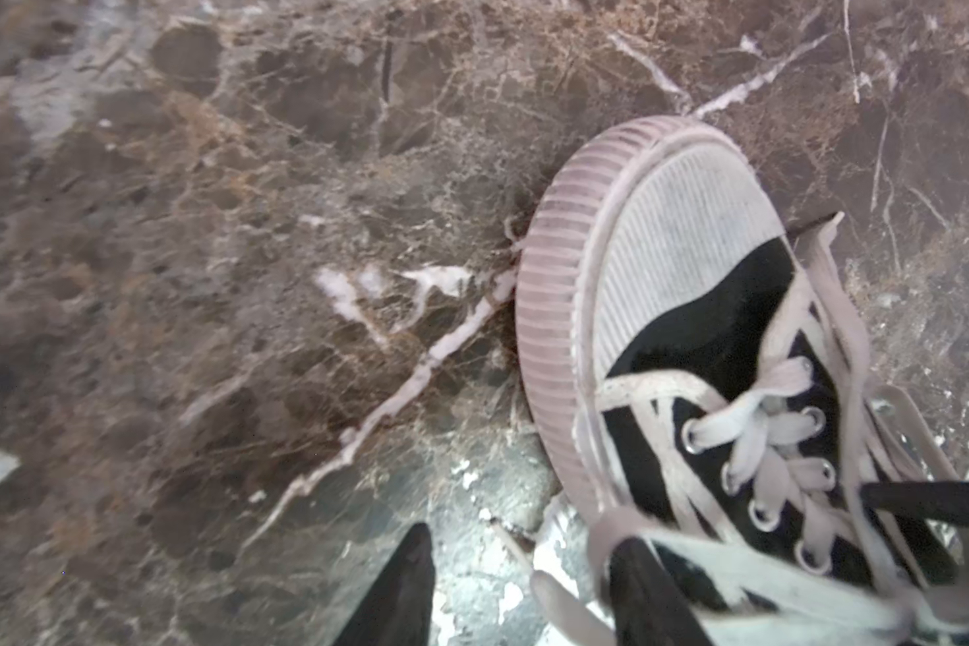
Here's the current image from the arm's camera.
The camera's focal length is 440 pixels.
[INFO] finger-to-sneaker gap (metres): 0.065
